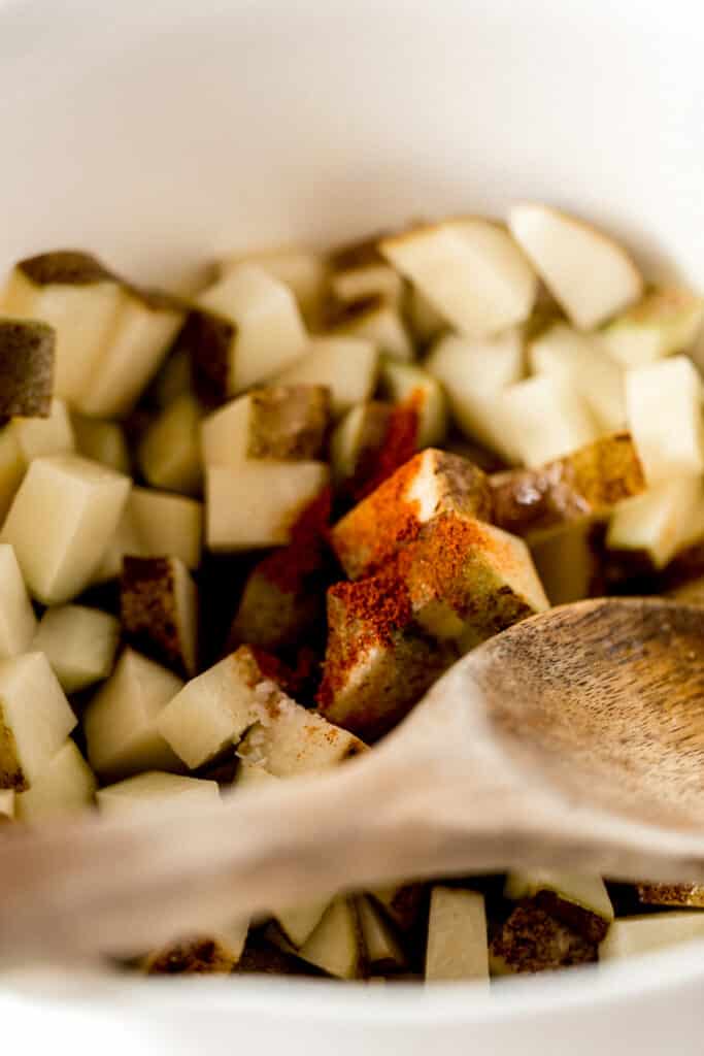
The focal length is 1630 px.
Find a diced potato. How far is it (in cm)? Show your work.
Location: (431, 600)
Endpoints: (321, 707), (513, 536)
Size in pixels = √((513 - 321)² + (707 - 536)²) = 257 px
Actual size ≈ 2.8 cm
Depth = focal length × actual size / size in pixels = 1630 × 2.8 / 257 = 17.8 cm
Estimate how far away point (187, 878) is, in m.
0.136
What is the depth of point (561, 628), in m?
0.179
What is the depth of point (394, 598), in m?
0.178
